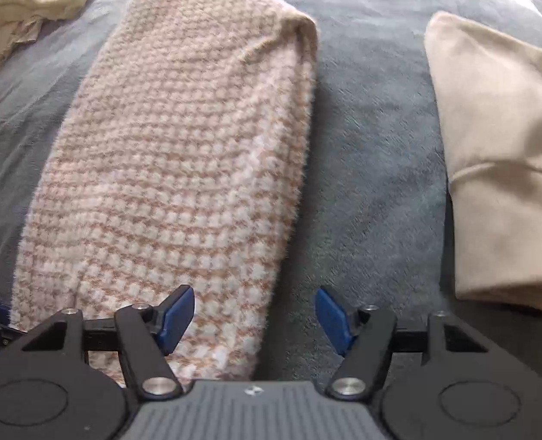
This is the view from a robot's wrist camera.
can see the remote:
nope
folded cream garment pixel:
515,156
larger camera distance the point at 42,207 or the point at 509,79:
point at 42,207
